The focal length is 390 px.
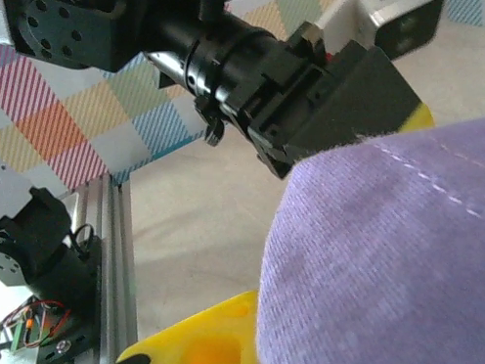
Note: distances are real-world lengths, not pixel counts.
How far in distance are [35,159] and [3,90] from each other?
131mm

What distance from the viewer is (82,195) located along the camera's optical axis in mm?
731

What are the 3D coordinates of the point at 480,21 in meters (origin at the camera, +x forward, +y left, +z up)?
(0.662, -0.435, 0.294)

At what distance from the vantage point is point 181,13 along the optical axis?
0.220m

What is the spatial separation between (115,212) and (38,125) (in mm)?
214

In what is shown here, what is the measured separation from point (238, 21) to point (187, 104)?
1.814 feet

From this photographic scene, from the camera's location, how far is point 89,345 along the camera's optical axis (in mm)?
427

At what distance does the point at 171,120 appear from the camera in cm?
76.4

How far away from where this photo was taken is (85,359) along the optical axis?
0.418 metres

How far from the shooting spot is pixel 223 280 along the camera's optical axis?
0.429 metres

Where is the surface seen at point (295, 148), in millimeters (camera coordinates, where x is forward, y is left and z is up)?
(156, -22, 14)

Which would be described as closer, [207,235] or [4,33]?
[4,33]

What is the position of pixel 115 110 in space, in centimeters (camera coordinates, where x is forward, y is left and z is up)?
(72.2, 23.6, 13.2)

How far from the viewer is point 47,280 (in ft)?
1.478

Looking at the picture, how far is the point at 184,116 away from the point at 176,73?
0.549m

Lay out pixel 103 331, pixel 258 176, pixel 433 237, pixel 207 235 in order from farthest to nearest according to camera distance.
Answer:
pixel 258 176
pixel 207 235
pixel 103 331
pixel 433 237

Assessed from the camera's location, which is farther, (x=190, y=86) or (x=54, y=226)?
(x=54, y=226)

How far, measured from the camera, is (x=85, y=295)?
1.584 ft

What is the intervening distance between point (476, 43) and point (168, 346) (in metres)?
0.741

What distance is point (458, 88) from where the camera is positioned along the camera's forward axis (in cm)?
54.1

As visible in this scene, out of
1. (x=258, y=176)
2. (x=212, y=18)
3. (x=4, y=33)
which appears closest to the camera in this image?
(x=212, y=18)

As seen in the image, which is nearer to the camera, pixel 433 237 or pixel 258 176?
pixel 433 237
